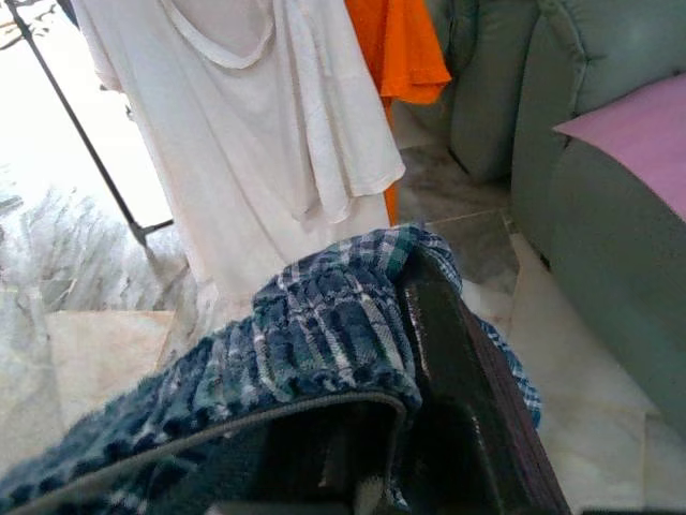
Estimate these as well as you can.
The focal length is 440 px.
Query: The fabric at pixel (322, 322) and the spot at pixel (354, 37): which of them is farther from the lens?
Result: Probably the spot at pixel (354, 37).
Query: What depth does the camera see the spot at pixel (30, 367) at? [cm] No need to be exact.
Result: Depth: 96 centimeters.
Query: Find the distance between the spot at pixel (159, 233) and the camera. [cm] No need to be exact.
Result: Roughly 117 centimeters from the viewpoint.
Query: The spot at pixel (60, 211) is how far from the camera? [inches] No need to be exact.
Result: The depth is 50 inches.
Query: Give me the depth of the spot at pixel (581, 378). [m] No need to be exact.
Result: The spot at pixel (581, 378) sits about 0.81 meters away.
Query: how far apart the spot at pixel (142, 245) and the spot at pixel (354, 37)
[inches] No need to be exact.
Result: My estimate is 36 inches.
